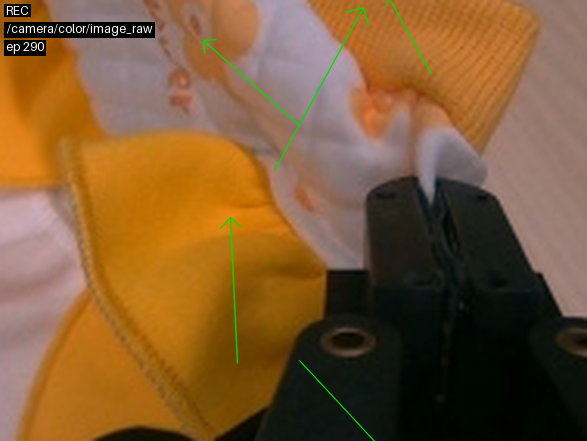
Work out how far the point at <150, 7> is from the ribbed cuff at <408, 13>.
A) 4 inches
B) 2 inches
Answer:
B
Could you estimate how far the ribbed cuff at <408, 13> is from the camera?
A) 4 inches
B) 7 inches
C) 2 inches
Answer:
A
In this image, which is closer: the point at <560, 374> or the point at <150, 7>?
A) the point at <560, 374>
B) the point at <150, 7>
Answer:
A
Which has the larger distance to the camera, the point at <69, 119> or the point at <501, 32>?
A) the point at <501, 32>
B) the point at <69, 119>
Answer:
B
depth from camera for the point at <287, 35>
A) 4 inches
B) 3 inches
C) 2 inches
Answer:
A
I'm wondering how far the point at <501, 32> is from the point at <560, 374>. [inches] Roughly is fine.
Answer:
2 inches
